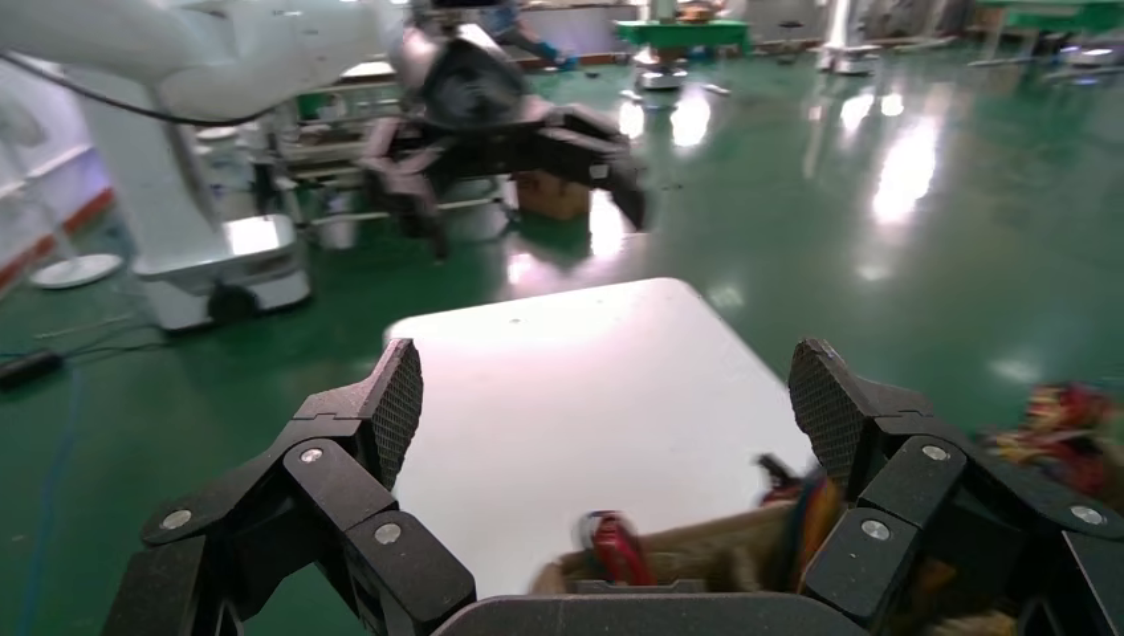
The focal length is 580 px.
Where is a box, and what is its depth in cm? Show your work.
Location: (552, 198)
Edge pixels: (517, 187), (589, 205)
Apparent size = √((589 − 517)² + (205 − 187)²) = 74 px
Actual size ≈ 37.9 cm
Distance from the camera = focal length × actual size ÷ apparent size = 580 × 37.9 ÷ 74 = 297.1 cm
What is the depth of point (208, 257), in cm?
197.4
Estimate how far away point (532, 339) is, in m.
0.934
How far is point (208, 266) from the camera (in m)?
2.001
